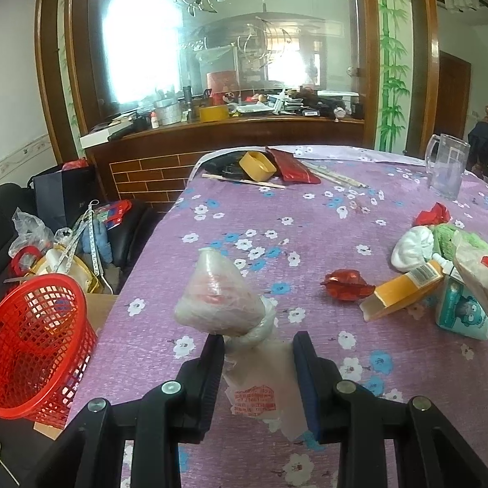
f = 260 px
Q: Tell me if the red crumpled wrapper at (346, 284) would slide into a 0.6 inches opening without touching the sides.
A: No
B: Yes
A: A
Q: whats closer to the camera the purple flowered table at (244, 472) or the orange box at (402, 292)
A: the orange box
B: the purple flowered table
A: B
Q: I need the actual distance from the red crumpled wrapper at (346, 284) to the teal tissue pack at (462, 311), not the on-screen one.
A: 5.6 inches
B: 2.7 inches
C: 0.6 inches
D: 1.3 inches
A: A
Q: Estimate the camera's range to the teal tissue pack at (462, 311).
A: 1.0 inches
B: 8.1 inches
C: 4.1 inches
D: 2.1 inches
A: B
